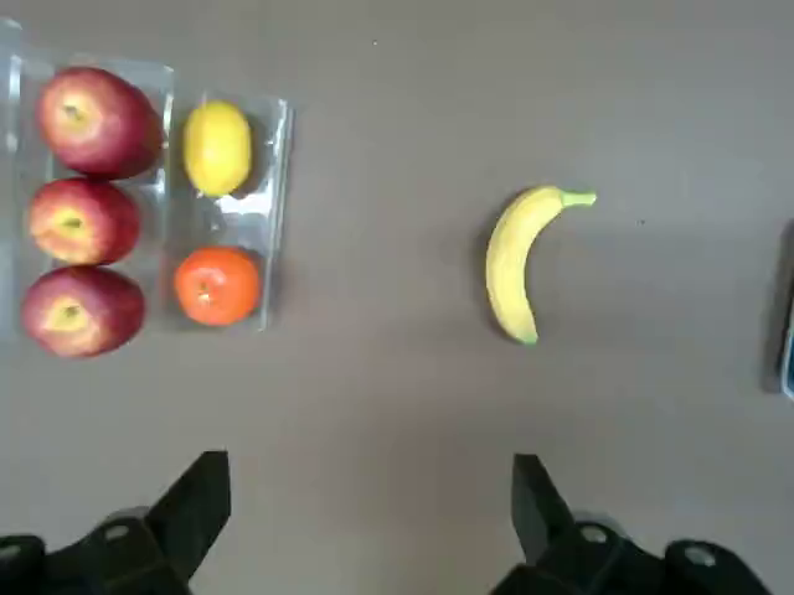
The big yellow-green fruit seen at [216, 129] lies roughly 36.9 centimetres from the fingertips.
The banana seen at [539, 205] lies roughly 38.5 centimetres from the fingertips.
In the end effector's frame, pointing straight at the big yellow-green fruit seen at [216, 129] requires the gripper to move up.
